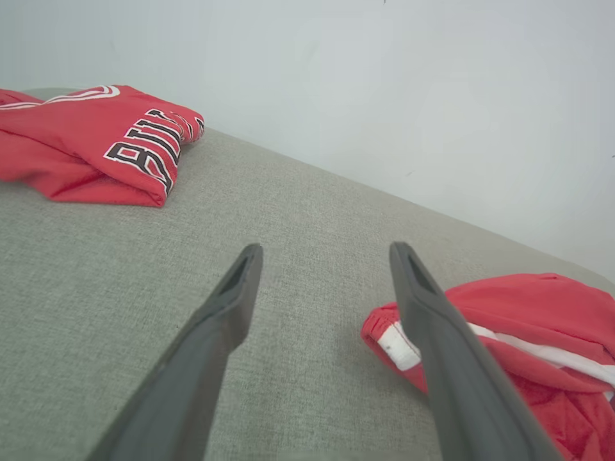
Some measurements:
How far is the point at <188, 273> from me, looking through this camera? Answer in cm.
22.5 cm
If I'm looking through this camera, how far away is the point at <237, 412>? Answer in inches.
6.6 in
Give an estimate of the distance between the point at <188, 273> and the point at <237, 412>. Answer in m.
0.101 m
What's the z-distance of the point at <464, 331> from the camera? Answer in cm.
7.1 cm
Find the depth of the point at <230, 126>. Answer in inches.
24.4 in
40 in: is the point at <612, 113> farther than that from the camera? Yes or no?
no
